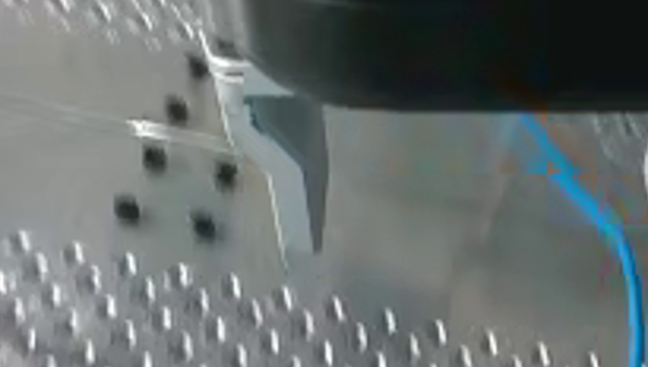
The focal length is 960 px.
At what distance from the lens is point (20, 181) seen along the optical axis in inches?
15.71

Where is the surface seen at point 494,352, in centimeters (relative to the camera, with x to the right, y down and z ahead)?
(6.5, 6.5, 36.3)

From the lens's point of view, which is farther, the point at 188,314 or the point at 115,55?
the point at 115,55

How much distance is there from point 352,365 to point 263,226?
7.3cm

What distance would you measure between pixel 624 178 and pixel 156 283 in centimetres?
21.4

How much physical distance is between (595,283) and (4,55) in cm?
27.9

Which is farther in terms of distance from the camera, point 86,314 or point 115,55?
point 115,55

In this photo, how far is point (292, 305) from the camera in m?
0.370

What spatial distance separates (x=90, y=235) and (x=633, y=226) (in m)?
0.228

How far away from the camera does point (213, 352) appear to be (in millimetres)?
353

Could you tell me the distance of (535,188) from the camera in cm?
42.3

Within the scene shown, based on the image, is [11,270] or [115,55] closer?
[11,270]

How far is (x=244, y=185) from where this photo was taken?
0.409 meters

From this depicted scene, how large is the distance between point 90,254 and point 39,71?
10.8 centimetres

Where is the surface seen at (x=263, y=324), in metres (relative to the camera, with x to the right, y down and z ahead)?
(-0.022, 0.052, 0.363)

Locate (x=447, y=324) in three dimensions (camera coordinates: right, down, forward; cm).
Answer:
(4.8, 5.5, 37.0)

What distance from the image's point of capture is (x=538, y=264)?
39.4cm

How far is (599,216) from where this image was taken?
41.5cm

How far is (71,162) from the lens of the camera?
40.8 centimetres

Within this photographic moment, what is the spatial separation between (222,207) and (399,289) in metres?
0.081

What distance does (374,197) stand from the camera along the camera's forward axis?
0.411m
